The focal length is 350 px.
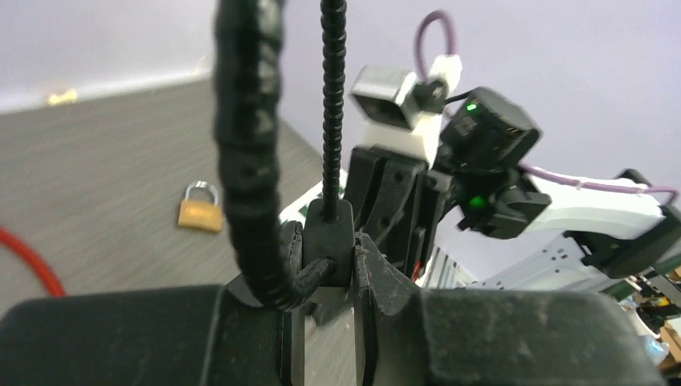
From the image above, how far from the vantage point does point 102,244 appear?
0.468 m

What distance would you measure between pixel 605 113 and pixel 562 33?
18.0cm

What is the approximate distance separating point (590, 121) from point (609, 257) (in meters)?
0.366

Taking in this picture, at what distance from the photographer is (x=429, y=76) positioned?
0.227 metres

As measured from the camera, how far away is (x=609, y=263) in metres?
0.451

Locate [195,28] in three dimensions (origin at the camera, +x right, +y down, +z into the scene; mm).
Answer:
(-312, -354, 740)

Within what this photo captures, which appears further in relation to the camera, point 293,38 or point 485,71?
point 293,38

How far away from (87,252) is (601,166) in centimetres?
92.6

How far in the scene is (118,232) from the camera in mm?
490

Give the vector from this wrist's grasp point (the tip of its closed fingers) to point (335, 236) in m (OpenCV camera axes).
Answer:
(0.001, -0.003, -0.025)

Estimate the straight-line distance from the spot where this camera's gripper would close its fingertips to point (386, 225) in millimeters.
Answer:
94

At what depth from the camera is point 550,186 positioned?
1.210 ft

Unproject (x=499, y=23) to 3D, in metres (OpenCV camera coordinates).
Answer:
(0.320, -0.342, 0.692)

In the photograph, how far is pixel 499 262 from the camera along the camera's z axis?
2.945ft

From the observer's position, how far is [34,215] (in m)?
0.442

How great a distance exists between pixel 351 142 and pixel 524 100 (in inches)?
16.17

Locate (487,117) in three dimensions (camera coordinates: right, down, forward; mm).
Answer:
(115, -59, 271)

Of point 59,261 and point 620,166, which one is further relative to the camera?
point 620,166

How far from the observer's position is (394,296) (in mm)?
76

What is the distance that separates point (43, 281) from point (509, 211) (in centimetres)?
51.8

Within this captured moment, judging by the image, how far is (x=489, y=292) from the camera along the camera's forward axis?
35 mm

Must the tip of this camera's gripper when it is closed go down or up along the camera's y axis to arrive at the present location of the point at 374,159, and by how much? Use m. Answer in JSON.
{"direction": "up", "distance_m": 0.042}

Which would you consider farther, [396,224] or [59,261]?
[59,261]

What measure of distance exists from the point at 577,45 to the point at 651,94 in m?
0.161

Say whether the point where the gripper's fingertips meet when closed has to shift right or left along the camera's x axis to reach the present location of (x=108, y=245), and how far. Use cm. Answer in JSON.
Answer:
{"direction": "left", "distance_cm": 31.4}

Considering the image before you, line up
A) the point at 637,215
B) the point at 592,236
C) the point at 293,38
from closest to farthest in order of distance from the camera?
the point at 637,215
the point at 592,236
the point at 293,38

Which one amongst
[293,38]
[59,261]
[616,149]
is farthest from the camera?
[293,38]
